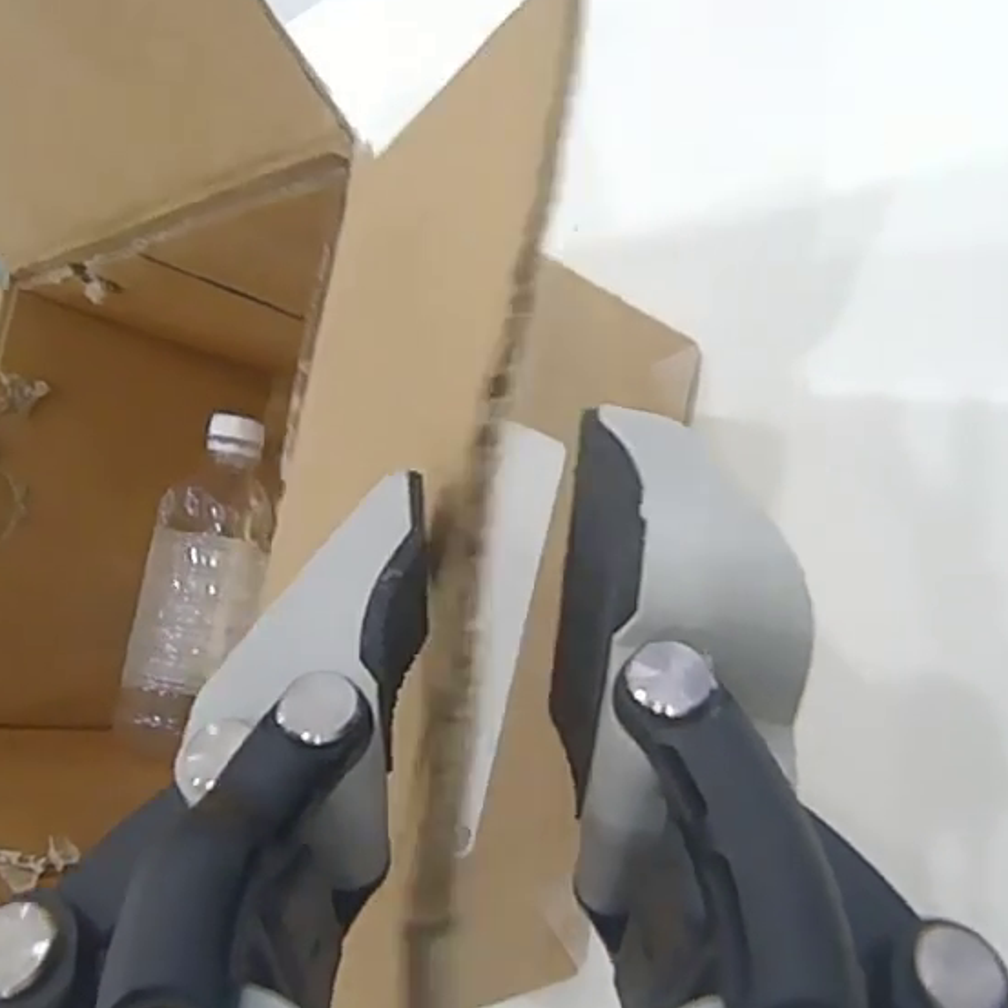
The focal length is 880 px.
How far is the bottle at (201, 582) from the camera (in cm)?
45.6
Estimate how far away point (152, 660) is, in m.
0.46
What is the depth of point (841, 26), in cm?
30.0
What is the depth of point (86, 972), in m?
0.07
